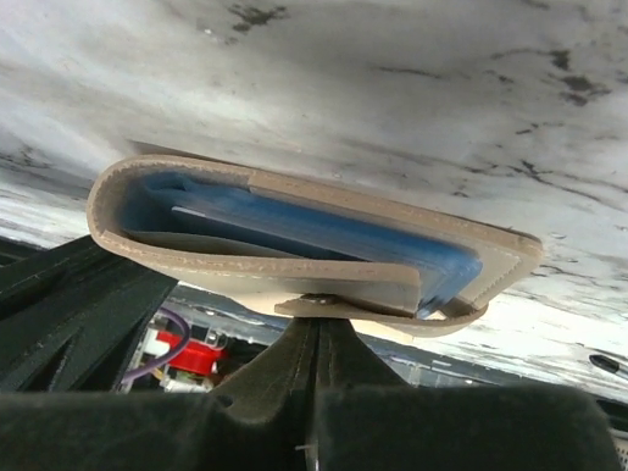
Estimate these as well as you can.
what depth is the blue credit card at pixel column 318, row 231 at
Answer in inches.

3.4 inches

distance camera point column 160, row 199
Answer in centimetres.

9.2 centimetres

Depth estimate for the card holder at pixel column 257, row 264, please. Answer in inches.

3.4 inches

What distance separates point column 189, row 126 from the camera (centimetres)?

6.5 centimetres

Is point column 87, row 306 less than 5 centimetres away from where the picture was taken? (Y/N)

N

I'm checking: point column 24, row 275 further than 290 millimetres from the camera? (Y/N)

N

